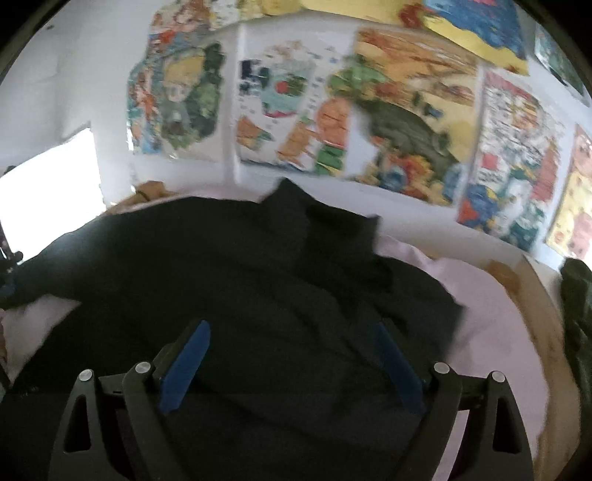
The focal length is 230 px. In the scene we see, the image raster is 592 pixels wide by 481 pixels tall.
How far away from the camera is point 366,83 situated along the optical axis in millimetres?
333

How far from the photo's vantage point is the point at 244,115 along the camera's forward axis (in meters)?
0.46

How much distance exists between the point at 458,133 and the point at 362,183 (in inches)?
9.83

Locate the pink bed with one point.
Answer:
[492,318]

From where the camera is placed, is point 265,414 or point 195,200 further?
point 195,200

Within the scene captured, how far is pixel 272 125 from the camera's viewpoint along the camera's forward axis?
44.9 cm

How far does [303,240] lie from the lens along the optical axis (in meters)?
0.39

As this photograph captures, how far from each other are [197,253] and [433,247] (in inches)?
19.71

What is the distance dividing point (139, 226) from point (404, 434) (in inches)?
19.24

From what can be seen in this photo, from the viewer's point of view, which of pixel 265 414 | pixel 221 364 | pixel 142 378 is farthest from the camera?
pixel 221 364

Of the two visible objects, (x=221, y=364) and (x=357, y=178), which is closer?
(x=221, y=364)

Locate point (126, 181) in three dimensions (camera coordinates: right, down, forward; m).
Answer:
(-0.749, -0.342, 0.777)

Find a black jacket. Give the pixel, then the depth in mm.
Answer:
(237, 281), 317 mm

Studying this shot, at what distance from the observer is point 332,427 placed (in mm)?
180

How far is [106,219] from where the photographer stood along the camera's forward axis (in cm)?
33.0

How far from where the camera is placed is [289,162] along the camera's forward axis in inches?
19.18

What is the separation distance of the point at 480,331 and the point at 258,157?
568 millimetres

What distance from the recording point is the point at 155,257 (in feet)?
1.02

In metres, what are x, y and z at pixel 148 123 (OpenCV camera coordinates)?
(-0.499, -0.461, 0.564)
